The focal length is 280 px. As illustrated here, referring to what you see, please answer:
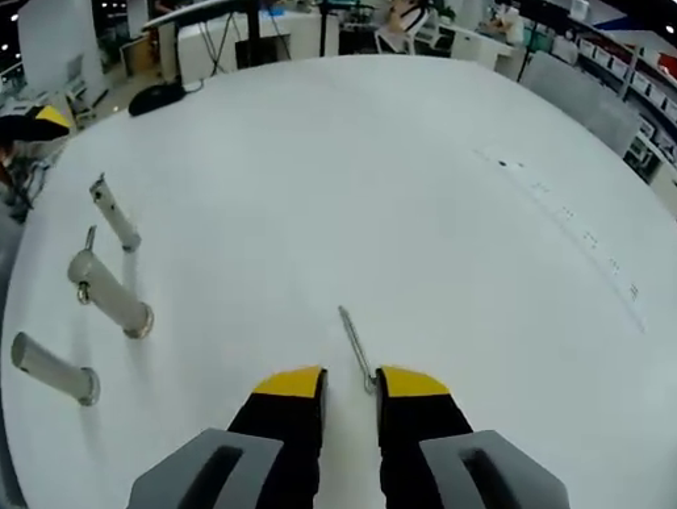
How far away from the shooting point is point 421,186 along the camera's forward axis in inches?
9.29

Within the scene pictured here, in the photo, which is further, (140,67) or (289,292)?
(140,67)

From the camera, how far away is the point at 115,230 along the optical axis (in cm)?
15.6

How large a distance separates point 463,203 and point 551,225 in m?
0.105

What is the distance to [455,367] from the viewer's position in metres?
0.140

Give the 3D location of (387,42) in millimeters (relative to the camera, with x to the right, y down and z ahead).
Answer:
(375, -1647, 1695)

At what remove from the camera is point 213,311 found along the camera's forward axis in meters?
0.154

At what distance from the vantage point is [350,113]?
0.321 metres

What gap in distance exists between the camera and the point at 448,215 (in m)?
0.215

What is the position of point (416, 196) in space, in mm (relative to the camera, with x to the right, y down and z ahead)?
(65, -49, 226)

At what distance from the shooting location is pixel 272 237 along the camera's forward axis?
191 mm

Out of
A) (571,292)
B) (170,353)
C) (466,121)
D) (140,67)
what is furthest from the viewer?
(140,67)

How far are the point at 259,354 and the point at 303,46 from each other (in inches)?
82.27

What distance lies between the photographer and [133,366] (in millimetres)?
125

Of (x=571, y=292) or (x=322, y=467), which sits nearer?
(x=322, y=467)

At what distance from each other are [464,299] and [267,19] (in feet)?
6.921

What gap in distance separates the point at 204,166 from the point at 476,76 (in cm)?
70.3

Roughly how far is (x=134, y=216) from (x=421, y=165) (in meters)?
0.275

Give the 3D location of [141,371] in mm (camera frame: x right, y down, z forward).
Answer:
(-116, 70, 124)

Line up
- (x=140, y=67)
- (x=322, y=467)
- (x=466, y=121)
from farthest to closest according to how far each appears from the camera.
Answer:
(x=140, y=67) > (x=466, y=121) > (x=322, y=467)

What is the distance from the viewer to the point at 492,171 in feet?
0.868

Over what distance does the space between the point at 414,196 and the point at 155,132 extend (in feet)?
1.126

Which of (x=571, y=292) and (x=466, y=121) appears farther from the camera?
(x=466, y=121)
